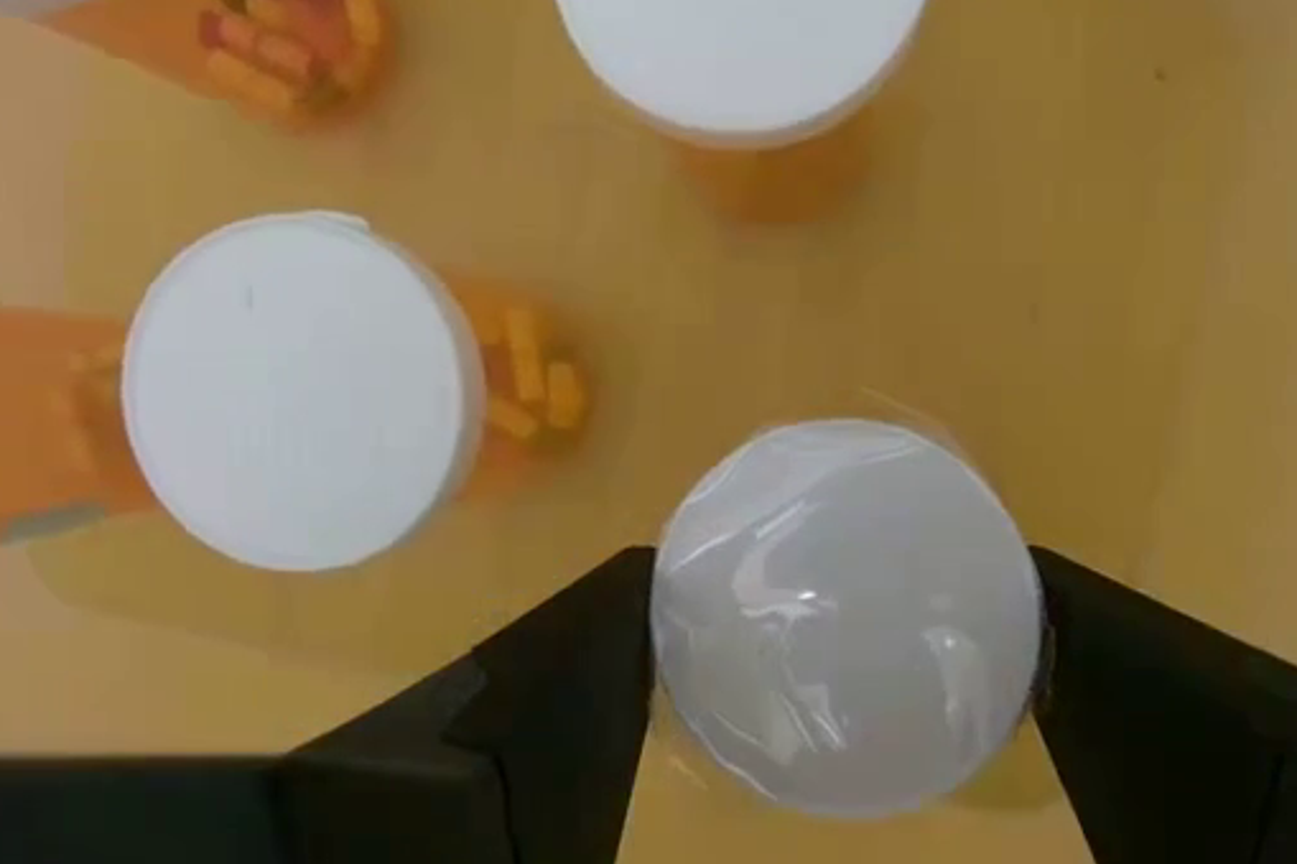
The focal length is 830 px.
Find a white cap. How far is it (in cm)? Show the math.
Pixel: (301, 363)
Opposite edges: (221, 230), (380, 549)
Apparent size = sqrt((380 - 221)^2 + (549 - 230)^2) = 356 px
Actual size: about 4.4 cm
Distance = focal length * actual size / apparent size = 830 * 4.4 / 356 = 10.3 cm
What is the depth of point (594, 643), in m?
0.079
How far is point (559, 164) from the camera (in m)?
0.164
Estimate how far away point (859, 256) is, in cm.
16.2
